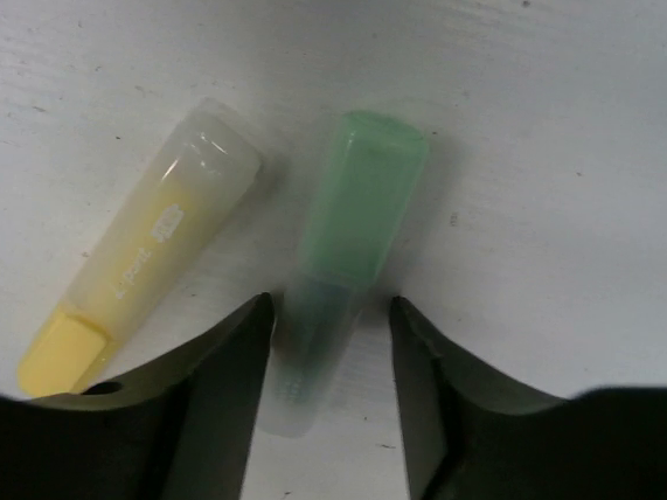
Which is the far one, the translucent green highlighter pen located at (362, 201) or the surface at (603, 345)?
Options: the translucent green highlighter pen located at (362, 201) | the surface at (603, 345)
the surface at (603, 345)
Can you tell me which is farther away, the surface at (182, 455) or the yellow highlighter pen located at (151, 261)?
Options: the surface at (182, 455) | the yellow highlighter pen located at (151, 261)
the yellow highlighter pen located at (151, 261)
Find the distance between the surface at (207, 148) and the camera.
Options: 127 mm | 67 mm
127 mm
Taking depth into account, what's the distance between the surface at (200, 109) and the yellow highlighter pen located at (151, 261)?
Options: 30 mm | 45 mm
45 mm
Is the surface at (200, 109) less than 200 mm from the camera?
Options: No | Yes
Yes
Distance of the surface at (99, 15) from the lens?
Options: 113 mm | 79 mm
113 mm
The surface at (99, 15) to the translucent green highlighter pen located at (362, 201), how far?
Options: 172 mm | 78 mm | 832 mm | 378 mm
78 mm
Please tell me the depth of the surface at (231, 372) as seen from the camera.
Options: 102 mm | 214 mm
102 mm
